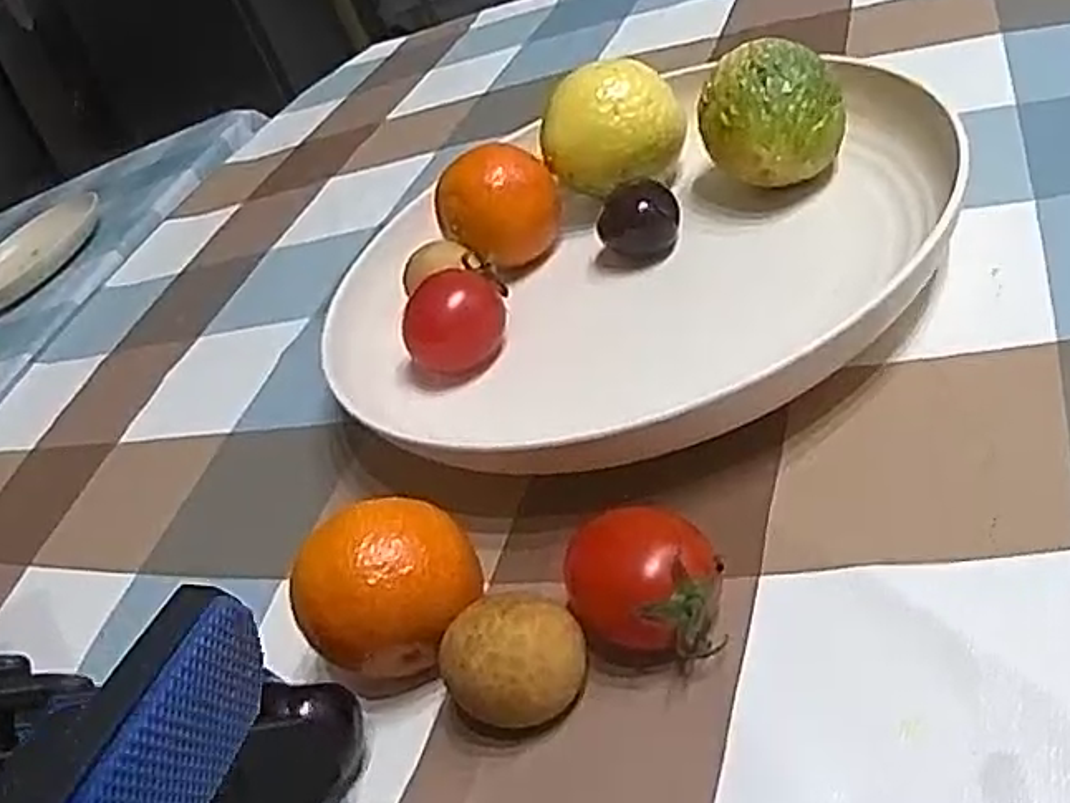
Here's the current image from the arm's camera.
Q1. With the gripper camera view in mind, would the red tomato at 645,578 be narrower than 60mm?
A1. Yes.

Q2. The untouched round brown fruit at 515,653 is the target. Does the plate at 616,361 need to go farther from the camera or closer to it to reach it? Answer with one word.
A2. closer

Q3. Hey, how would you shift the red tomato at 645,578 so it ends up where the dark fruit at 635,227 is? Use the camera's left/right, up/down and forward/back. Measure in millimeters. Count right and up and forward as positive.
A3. (-7, 76, 121)

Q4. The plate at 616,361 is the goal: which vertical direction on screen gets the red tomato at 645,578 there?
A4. up

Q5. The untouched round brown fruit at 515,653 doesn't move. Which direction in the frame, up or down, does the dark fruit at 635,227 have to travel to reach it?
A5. down

